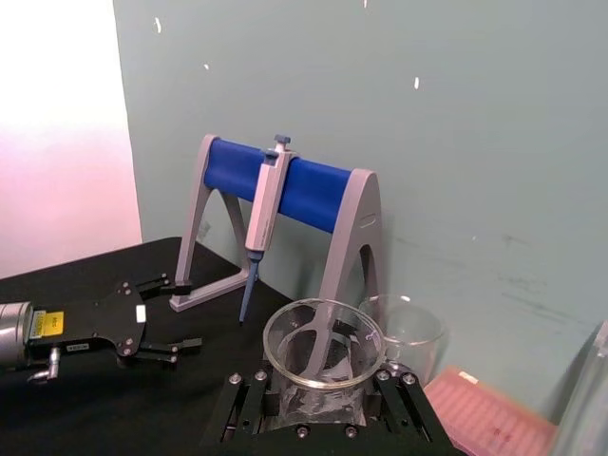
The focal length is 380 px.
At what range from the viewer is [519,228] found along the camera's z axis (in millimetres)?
363

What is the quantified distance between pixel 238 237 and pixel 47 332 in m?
0.349

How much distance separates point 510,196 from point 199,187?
0.404 meters

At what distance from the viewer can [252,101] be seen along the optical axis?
607 mm

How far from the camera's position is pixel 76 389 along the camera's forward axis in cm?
43.9

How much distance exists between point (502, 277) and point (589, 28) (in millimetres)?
230

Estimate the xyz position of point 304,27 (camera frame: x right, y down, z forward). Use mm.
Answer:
(4, -269, 496)

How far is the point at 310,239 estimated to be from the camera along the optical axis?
0.587 m

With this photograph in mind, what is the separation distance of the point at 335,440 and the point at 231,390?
0.049 m

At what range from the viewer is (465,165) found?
387 mm

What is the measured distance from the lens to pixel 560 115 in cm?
31.9

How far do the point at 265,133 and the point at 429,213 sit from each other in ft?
0.988

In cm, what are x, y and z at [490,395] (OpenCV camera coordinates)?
(20.1, 17.8, 39.5)

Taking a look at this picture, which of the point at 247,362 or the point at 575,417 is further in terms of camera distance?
the point at 247,362

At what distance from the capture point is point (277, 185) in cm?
42.9

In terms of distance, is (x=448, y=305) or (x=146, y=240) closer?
(x=448, y=305)

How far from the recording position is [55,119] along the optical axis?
34.45 inches

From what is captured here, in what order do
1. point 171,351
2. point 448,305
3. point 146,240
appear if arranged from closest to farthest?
point 171,351
point 448,305
point 146,240

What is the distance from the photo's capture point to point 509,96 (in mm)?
343

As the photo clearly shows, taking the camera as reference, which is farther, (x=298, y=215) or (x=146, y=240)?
(x=146, y=240)

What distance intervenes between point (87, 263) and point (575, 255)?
76.8cm

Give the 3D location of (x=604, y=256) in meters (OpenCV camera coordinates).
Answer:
(0.261, 0.024, 0.319)

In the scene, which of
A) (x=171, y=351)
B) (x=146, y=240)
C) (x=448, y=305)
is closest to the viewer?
(x=171, y=351)
